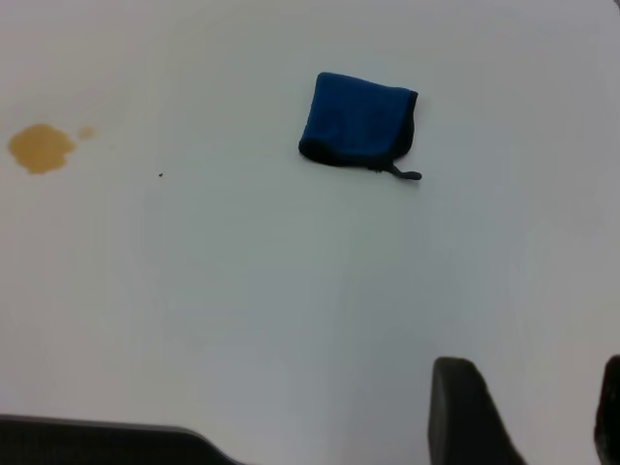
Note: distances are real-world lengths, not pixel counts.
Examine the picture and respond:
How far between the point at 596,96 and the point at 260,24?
0.391 m

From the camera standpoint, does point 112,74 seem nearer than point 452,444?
No

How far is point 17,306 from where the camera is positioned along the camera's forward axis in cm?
50.7

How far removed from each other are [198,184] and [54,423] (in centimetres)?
24.7

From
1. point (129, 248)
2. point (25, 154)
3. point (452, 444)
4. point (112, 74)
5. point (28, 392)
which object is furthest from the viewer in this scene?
point (112, 74)

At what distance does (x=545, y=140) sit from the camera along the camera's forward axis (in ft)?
2.028

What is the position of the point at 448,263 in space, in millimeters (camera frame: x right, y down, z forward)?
(130, 24, 537)

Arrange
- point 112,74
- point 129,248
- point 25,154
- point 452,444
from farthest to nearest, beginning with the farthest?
1. point 112,74
2. point 25,154
3. point 129,248
4. point 452,444

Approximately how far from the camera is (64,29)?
69.7 centimetres

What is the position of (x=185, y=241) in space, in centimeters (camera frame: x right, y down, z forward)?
(-11.0, 0.4, 54.4)

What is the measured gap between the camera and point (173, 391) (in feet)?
1.539

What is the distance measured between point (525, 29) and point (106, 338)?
587 mm

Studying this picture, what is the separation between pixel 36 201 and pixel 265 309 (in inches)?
9.74

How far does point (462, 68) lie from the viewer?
0.675 metres

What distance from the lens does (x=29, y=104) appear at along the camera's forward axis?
0.631 m

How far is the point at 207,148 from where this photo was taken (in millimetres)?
604

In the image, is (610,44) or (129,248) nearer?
(129,248)

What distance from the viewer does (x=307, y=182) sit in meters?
0.583

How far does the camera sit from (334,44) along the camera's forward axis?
0.694 meters

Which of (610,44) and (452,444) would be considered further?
(610,44)

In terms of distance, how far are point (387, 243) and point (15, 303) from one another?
330 millimetres

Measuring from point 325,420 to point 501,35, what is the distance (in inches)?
19.90

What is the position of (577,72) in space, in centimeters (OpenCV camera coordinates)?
(30.9, -18.8, 67.4)
